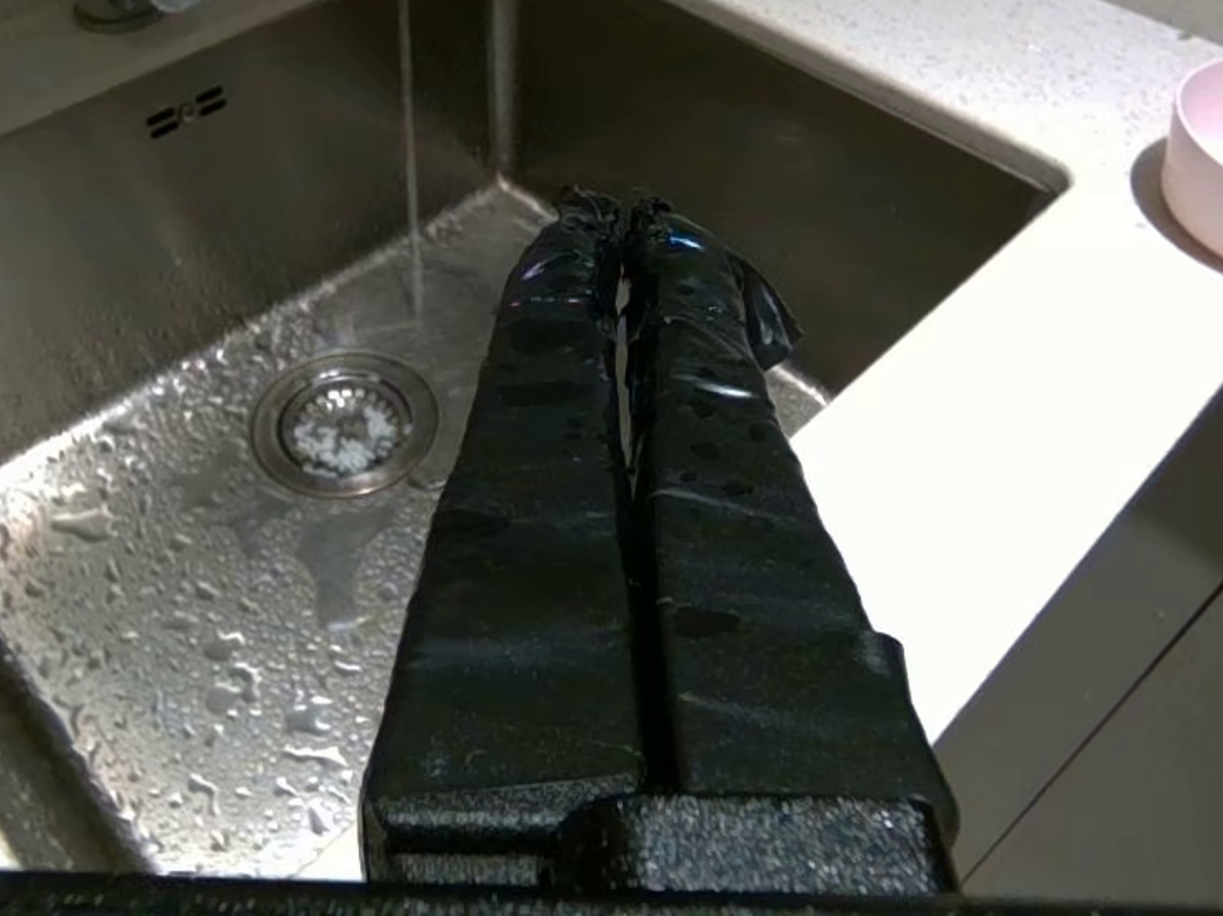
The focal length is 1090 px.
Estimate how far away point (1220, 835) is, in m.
0.651
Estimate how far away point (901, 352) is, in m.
0.424
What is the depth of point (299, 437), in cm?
67.3
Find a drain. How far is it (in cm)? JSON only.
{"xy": [344, 417], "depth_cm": 68.3}
